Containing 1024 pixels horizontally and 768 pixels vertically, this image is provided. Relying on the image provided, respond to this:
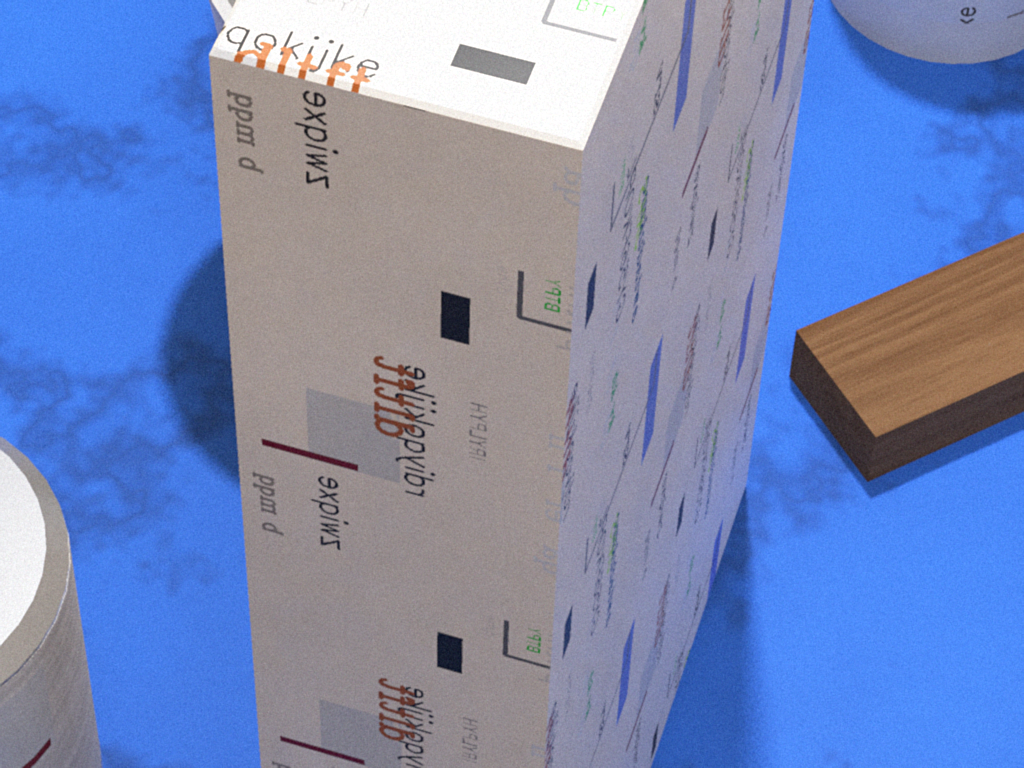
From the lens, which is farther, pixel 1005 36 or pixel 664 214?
pixel 1005 36

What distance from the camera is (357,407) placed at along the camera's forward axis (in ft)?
1.562

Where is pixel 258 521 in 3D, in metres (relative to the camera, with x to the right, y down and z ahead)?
(-0.039, 0.021, 0.508)

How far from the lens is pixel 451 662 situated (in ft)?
1.715

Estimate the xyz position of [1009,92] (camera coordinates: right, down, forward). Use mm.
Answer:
(126, -74, 838)

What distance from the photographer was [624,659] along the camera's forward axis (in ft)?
2.010

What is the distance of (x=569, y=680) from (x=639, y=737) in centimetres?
13.8

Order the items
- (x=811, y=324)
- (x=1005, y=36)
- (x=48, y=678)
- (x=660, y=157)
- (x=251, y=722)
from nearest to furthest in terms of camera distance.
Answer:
(x=660, y=157)
(x=48, y=678)
(x=251, y=722)
(x=811, y=324)
(x=1005, y=36)

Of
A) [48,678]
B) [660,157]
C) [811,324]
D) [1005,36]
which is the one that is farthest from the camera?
[1005,36]

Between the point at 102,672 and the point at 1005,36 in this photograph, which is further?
the point at 1005,36

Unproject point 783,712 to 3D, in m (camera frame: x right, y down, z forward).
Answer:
(0.060, 0.072, 0.727)

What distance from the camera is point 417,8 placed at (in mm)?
429

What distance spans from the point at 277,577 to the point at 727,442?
0.194m

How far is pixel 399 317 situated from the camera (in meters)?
0.456

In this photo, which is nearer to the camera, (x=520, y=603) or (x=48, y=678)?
(x=520, y=603)

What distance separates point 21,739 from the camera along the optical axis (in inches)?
24.49

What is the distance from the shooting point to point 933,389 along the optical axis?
0.759 m

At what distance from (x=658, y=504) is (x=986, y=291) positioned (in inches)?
7.88

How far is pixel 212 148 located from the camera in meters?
0.821

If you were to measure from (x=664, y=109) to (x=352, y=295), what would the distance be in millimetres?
56

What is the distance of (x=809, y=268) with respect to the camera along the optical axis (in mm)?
802

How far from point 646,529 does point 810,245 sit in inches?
8.96

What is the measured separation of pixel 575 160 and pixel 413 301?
43 mm
